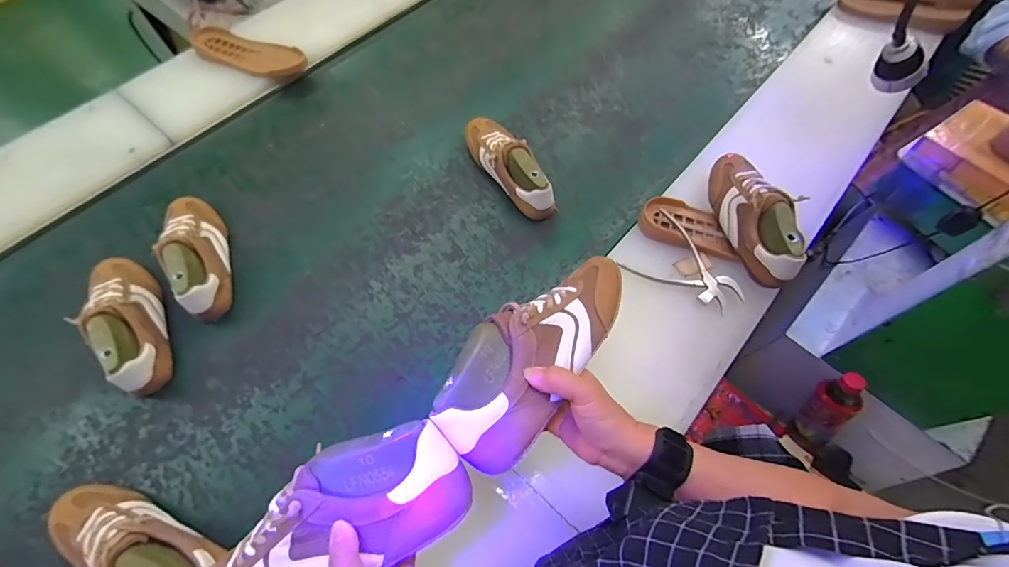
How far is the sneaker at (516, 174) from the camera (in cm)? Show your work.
Opposite edges: (471, 119), (555, 213)
Actual size across the line of sight ≈ 24.5 cm
Size in pixels = √((555 - 471)² + (213 - 119)²) = 126 px
Focal length ≈ 430 px
Distance = focal length × actual size / size in pixels = 430 × 24.5 / 126 = 83.6 cm
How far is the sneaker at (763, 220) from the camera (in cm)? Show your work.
Opposite edges: (722, 155), (796, 276)
Actual size across the line of sight ≈ 22.6 cm
Size in pixels = √((796 - 722)² + (276 - 155)²) = 142 px
Distance = focal length × actual size / size in pixels = 430 × 22.6 / 142 = 68.4 cm
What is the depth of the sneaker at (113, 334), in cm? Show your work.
Opposite edges: (91, 270), (169, 381)
Actual size across the line of sight ≈ 21.9 cm
Size in pixels = √((169 - 91)² + (381 - 270)²) = 136 px
Distance = focal length × actual size / size in pixels = 430 × 21.9 / 136 = 69.2 cm
